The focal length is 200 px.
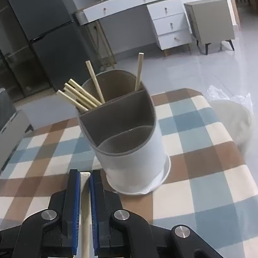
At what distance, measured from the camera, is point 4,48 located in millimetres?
1663

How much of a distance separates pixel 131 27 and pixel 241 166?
2160 millimetres

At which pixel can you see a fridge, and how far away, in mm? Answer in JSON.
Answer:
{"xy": [45, 25], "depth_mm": 1499}

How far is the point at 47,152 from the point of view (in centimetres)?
48.9

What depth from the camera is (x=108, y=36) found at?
2121 millimetres

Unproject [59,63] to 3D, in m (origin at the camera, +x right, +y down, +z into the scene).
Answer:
(-0.650, -0.645, 1.739)

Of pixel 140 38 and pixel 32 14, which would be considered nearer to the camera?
pixel 32 14

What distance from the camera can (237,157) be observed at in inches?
12.15

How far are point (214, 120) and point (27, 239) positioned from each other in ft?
1.370

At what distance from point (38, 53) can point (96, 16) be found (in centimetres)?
67.0

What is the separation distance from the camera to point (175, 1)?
1505 mm

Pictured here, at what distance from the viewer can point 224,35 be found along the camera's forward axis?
147.8 cm

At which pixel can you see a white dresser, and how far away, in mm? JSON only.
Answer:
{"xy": [166, 25], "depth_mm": 1633}

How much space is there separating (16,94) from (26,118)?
1082 mm

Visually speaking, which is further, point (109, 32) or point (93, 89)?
point (109, 32)

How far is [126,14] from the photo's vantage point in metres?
1.970

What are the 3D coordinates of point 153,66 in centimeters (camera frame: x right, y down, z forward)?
(24.5, -57.4, 175.6)

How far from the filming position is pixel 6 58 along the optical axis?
173.7 cm

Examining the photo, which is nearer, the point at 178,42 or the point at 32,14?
the point at 32,14
